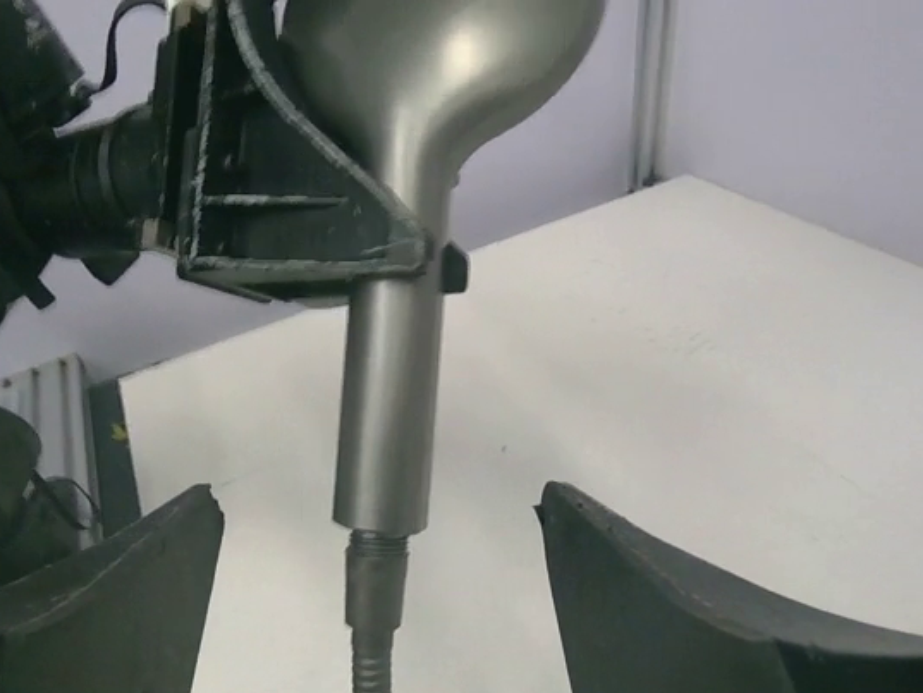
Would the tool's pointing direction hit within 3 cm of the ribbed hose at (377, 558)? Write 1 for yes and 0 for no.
0

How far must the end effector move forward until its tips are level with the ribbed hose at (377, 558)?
0.024 m

